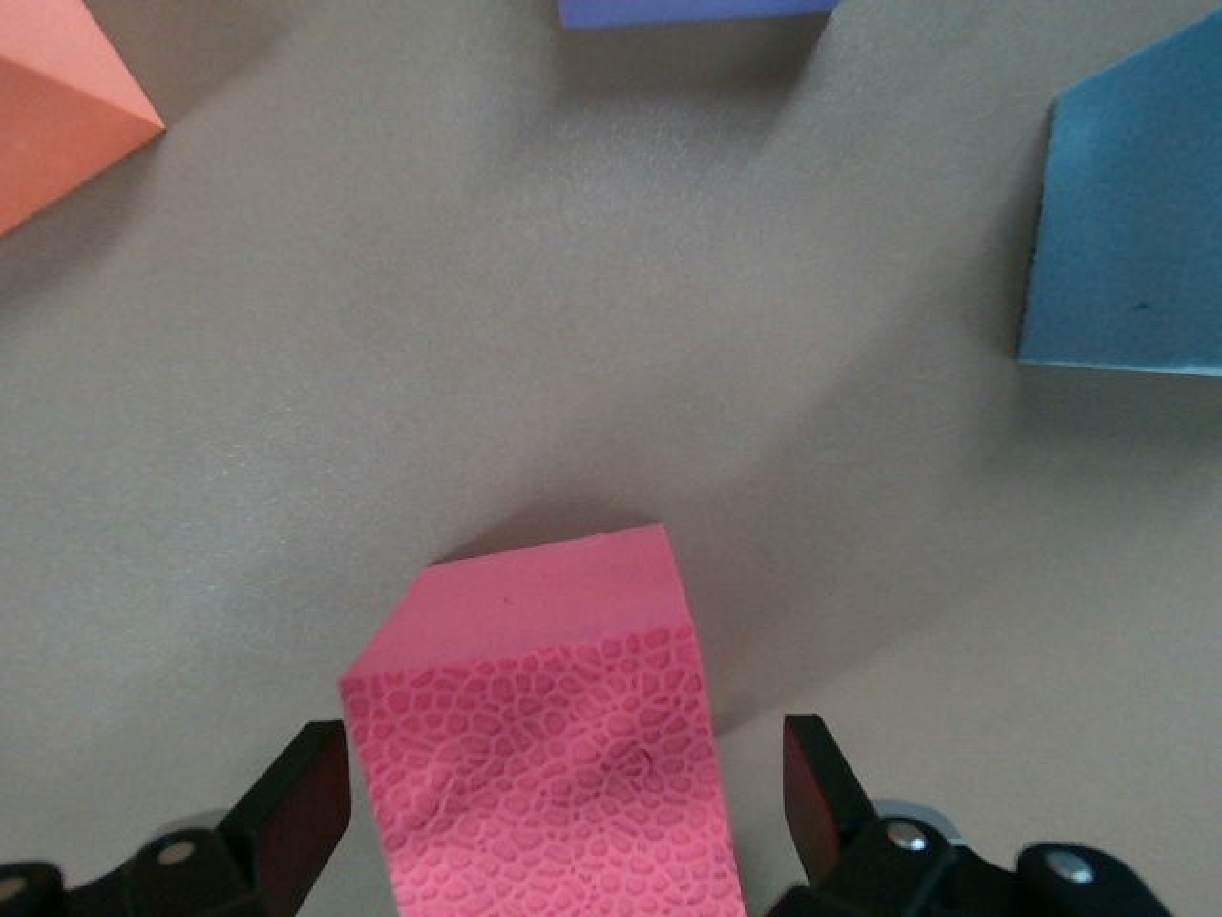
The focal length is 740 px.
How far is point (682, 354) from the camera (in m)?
0.172
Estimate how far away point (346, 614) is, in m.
0.183
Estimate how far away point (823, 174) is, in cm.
16.5
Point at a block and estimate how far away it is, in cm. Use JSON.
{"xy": [527, 705], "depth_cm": 12.0}
